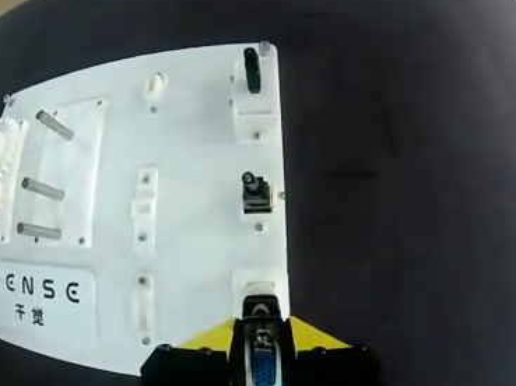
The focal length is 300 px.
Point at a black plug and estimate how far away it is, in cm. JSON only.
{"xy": [256, 190], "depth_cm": 17.0}
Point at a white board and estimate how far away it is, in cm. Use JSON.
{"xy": [196, 143], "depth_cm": 19.8}
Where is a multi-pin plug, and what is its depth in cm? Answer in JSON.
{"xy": [262, 364], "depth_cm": 11.3}
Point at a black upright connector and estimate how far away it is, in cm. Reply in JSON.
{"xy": [253, 67], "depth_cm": 16.0}
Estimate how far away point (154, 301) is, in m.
0.181
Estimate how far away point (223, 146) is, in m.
0.197
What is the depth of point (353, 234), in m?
0.198
